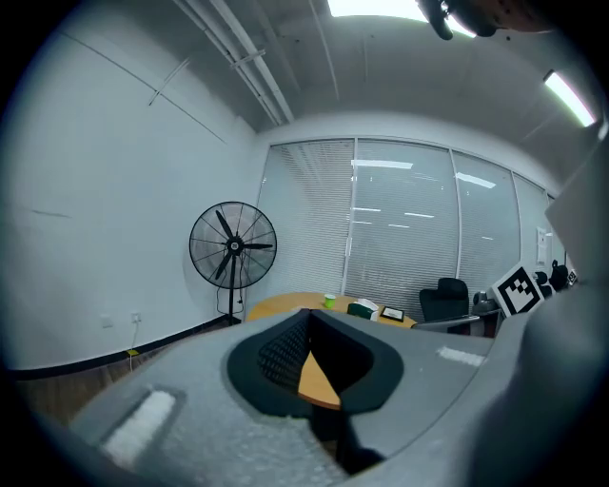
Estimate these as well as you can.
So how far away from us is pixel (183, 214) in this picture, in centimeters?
100.6 cm
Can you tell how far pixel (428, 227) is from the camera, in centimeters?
105.8 cm
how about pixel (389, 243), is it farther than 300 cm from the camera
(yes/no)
no
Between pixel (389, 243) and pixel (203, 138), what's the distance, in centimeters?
198.6 cm
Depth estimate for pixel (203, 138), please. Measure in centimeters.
101.1 cm
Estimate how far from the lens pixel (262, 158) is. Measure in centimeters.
162.8 cm
